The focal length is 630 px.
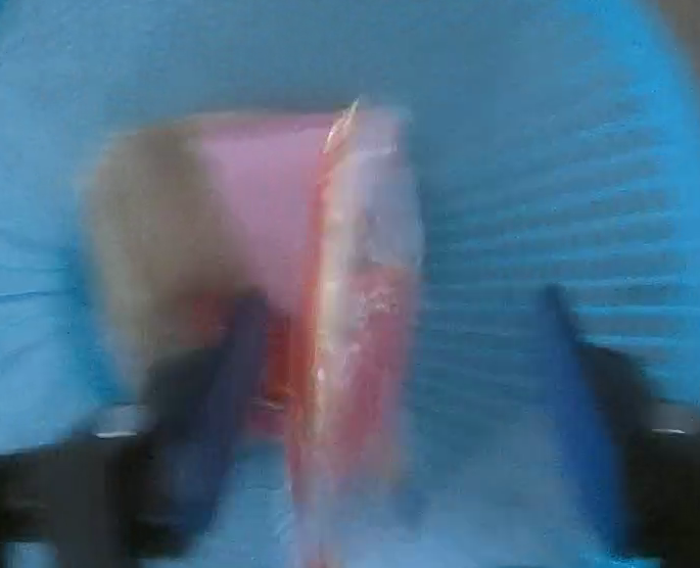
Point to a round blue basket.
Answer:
[11,30]

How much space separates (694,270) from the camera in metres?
0.192

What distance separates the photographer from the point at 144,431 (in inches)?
3.24

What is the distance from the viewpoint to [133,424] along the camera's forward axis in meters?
0.083

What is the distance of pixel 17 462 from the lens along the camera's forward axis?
0.254 ft

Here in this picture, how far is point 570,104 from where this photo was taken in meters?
0.203

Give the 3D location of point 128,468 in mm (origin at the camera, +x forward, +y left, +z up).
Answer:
(77, 29, -25)

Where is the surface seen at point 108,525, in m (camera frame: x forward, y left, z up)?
(0.066, 0.028, -0.029)

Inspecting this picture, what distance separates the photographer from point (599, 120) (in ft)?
0.654

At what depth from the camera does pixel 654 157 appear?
0.192 metres

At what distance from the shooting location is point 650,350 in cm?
20.5

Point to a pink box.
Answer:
[260,181]
